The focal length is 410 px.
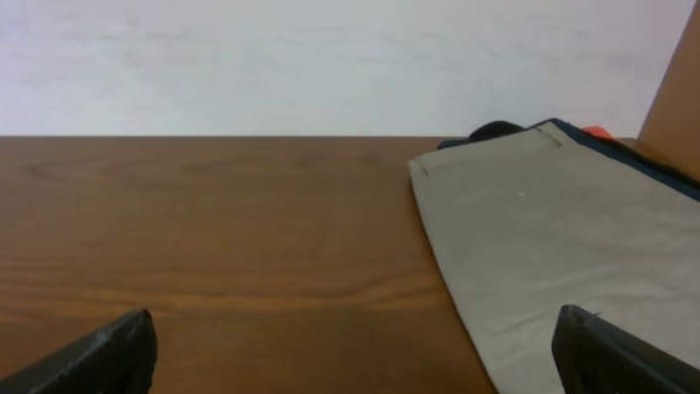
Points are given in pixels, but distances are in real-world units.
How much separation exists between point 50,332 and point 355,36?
45.4 cm

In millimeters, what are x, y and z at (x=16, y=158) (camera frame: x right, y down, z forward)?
(-429, -49, 516)

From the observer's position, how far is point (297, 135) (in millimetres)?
603

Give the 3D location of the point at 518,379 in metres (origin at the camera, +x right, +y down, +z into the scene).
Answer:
(0.111, 0.120, 0.265)

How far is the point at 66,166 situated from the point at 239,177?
0.22 meters

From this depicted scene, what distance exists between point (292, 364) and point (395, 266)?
0.13 meters

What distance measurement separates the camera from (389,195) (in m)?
0.47

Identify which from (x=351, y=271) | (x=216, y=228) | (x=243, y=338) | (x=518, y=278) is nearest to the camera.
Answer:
(x=243, y=338)

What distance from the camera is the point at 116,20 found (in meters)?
0.48

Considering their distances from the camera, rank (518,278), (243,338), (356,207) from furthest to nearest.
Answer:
(356,207), (518,278), (243,338)

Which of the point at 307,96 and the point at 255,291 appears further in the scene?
the point at 307,96

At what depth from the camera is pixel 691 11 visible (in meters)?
0.56

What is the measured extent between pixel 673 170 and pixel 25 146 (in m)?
0.83

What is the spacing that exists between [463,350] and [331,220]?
191 millimetres

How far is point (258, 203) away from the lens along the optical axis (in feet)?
1.47

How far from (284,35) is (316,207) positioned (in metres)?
0.24

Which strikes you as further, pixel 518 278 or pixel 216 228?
pixel 216 228

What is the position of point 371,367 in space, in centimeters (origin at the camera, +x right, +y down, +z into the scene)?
(1.5, 11.6, 27.7)

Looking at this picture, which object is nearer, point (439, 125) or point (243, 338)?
point (243, 338)

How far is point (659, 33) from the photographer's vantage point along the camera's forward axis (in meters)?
0.57

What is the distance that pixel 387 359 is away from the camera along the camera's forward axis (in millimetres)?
282

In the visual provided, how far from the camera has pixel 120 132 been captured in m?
0.56

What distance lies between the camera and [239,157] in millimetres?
541
